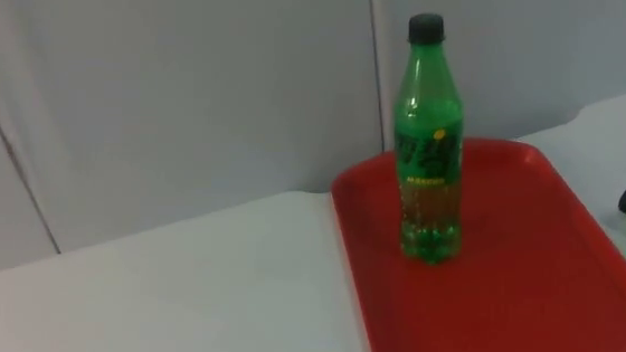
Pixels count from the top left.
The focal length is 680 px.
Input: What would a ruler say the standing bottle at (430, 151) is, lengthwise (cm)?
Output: 23.9 centimeters
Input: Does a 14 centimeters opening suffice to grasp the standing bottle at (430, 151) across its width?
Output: Yes
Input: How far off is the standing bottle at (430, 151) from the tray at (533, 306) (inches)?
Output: 6.7 inches
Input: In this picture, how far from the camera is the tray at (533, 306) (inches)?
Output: 24.7 inches
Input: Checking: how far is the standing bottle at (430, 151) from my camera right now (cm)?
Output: 60.2 centimeters
